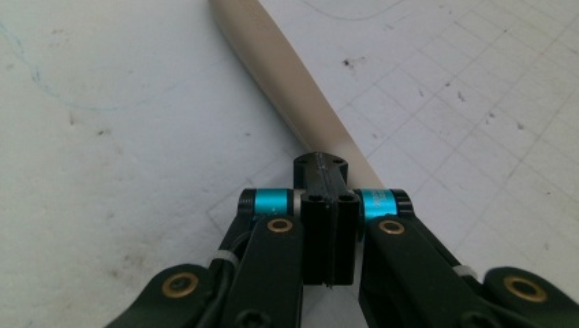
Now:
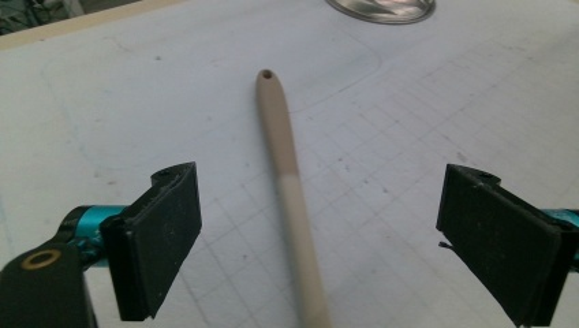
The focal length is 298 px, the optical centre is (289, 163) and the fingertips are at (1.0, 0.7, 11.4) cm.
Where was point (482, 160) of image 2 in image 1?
out of view
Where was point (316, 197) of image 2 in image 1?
[432, 140]
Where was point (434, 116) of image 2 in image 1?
[552, 24]
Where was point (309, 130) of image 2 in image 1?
[393, 43]
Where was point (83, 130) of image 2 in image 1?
[34, 46]
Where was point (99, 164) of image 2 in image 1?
[72, 102]
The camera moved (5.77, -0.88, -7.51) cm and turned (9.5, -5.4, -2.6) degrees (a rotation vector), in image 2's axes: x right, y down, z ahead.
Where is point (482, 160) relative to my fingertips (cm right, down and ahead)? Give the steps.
Match in image 1: out of view, so can't triangulate
Depth: about 22.6 cm
Right of the camera: about 14.8 cm
Down from the camera: about -0.2 cm
From the fingertips = (right, down, depth) - fingertips = (14.8, -0.2, 22.6) - (1.0, 0.7, 11.4) = (13.8, -0.9, 11.2) cm
Between the fingers? no
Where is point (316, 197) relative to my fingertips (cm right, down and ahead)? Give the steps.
Match in image 1: (432, 140)
Lens distortion: small
With the camera's turn undone = (432, 140) rotated by (-9.5, 5.4, 2.6) degrees = (469, 197)
Disparity in x = 469 - 316 = 153 px
Pixels from centre = 469 - 289 = 180 px
Depth = (focal length * move right - pixels from centre * move ahead) / disparity = (298 * 5.77 - 180 * (-7.51)) / 153 = (1719.46 - (-1351.8)) / 153 = 3071.26 / 153 = 20.1 cm
Right of the camera = (x - centre x) * depth / focal length = (316 - 289) * 20.1 / 298 = 1.8 cm
Down from the camera = (y - centre y) * depth / focal length = (197 - 163) * 20.1 / 298 = 2.3 cm
From the fingertips = (right, down, depth) - fingertips = (1.8, 2.3, 20.1) - (1.0, 0.7, 11.4) = (0.8, 1.6, 8.7) cm
Between the fingers? no
